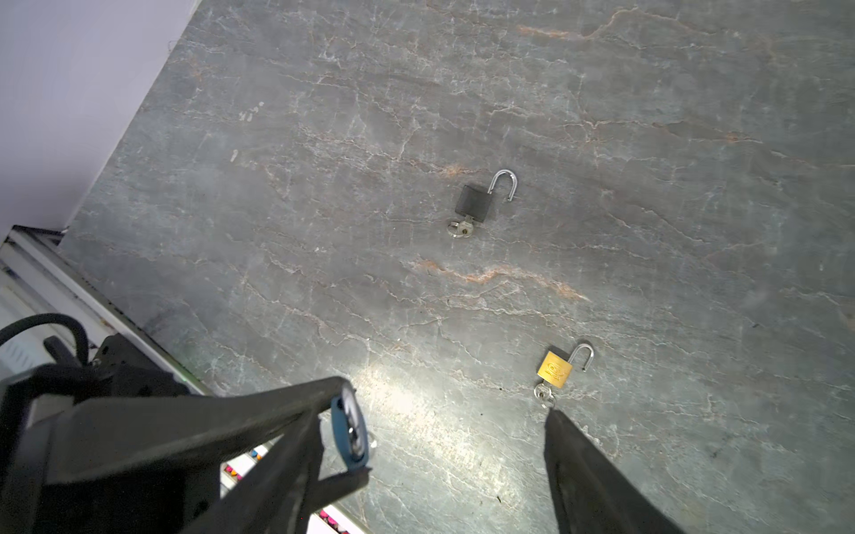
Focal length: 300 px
1. Sideways, where's the brass lock located at x=555, y=368 compared to the fingertips?
0.119 metres right
2. How far does the hand have to reach forward to get level with the brass lock located at x=555, y=368?
0.146 metres
